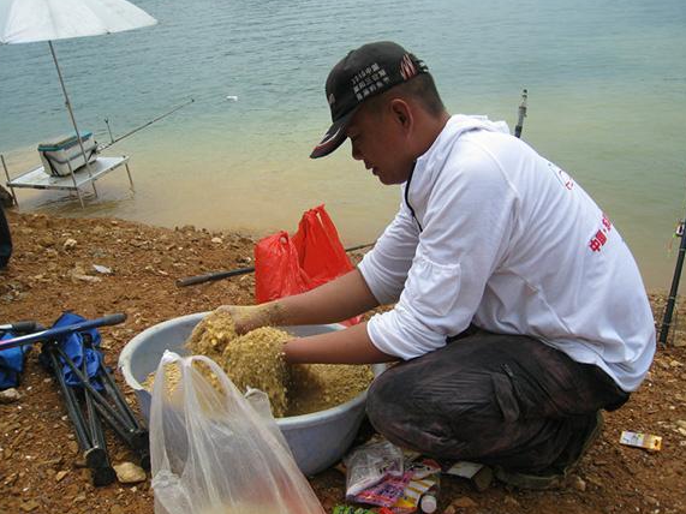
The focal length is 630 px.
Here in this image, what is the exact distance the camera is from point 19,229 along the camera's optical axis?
14.9ft

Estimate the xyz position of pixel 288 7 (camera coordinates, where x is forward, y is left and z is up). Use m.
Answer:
(21.23, 1.81, 8.35)

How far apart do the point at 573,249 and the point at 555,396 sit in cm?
43

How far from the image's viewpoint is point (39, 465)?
2090 millimetres

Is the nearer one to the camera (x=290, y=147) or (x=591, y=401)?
(x=591, y=401)

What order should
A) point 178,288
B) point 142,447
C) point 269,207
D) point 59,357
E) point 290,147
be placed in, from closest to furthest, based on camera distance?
point 142,447 → point 59,357 → point 178,288 → point 269,207 → point 290,147

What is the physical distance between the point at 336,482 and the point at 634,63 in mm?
10169

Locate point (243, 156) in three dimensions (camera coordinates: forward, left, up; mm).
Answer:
(7503, 1181, 1189)

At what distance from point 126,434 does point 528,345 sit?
132cm

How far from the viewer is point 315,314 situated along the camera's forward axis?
7.49ft

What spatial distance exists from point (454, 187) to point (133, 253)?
295 centimetres

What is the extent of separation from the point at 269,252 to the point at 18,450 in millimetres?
1255

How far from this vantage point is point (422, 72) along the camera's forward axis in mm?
1755

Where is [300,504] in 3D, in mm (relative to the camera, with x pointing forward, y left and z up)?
(1720, 114, -674)

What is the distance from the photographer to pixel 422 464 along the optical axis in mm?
2031

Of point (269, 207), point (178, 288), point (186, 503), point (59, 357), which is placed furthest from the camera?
point (269, 207)

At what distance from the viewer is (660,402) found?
2.46m

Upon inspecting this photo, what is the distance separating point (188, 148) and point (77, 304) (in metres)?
5.21

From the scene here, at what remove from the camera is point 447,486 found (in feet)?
6.61

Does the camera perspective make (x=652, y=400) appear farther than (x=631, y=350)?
Yes

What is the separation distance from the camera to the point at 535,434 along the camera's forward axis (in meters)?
1.89

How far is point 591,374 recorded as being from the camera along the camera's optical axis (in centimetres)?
179

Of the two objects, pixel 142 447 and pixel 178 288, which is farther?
pixel 178 288
